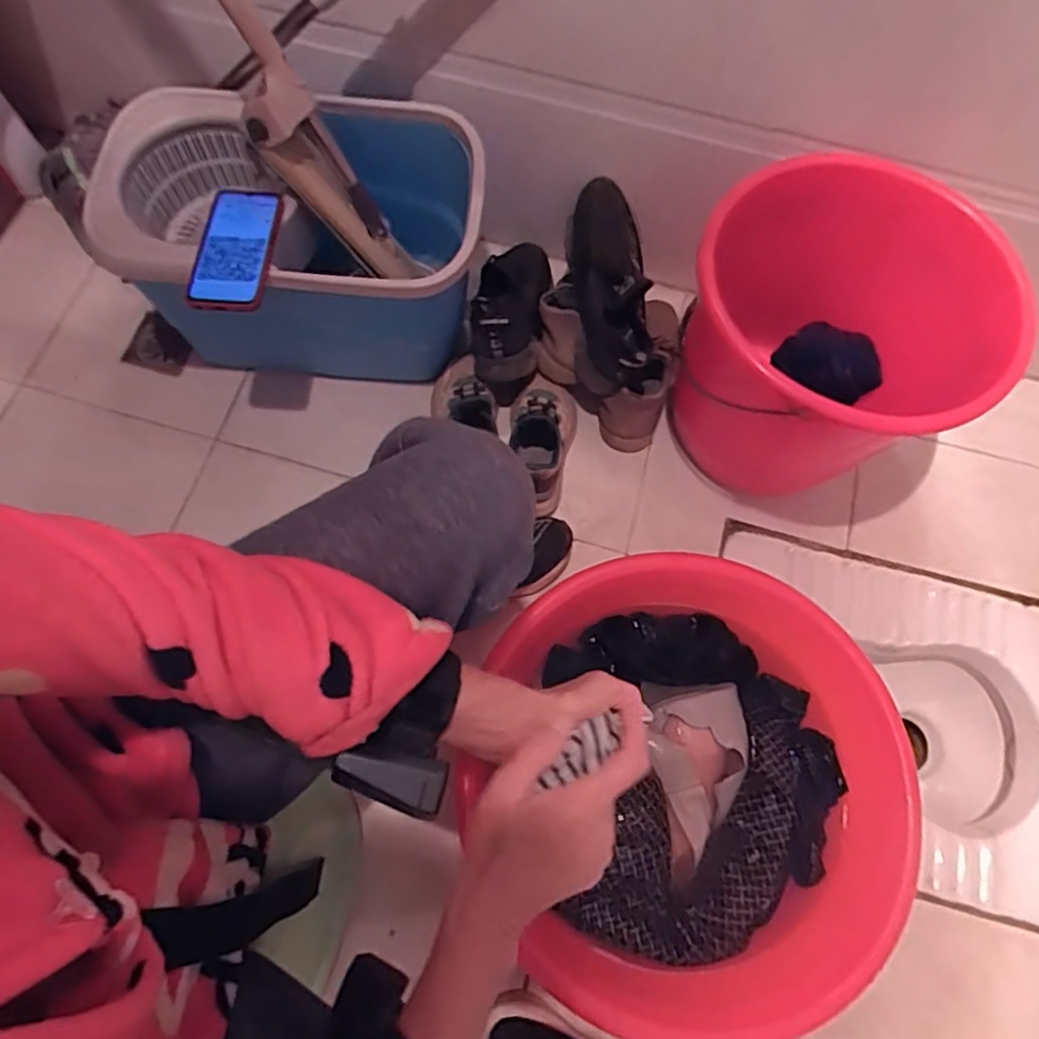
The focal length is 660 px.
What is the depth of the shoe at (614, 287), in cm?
90.6
